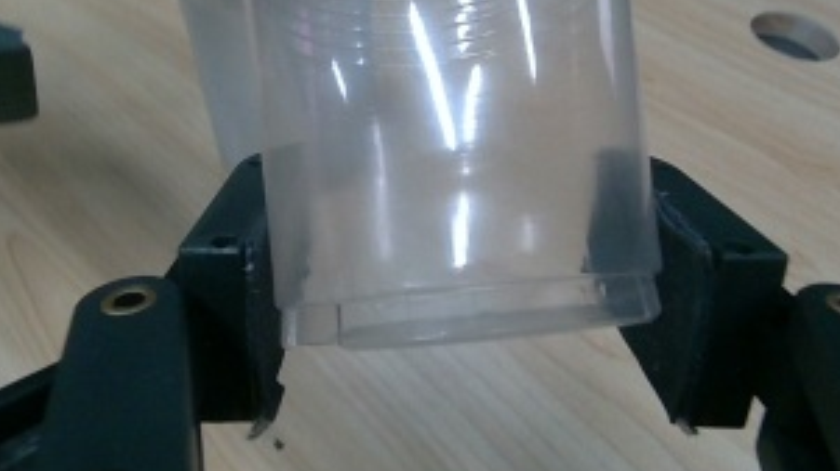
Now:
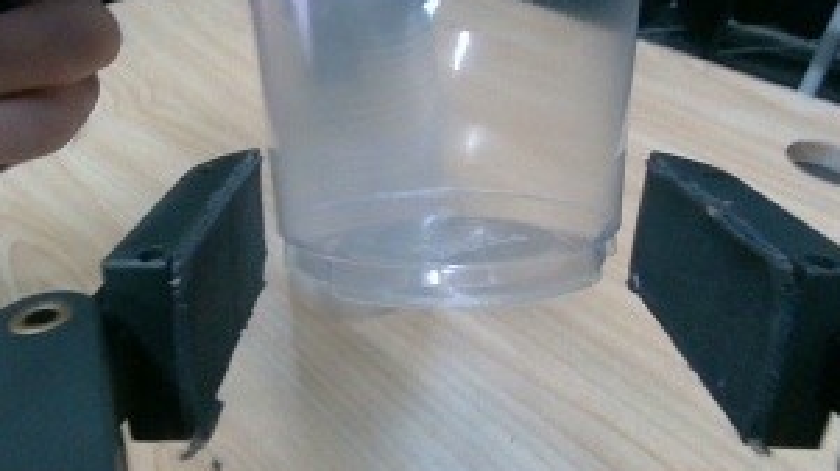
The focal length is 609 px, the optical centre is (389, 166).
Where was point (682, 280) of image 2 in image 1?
on the gripper
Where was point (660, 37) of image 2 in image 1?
out of view
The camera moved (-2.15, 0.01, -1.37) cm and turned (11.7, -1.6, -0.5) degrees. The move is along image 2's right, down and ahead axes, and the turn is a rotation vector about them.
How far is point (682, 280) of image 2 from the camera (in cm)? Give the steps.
Same point in image 1: it moves with the camera, so can't triangulate
Depth ≈ 8.8 cm
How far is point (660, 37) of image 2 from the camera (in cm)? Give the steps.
Same point in image 1: out of view, so can't triangulate
Depth ≈ 192.3 cm
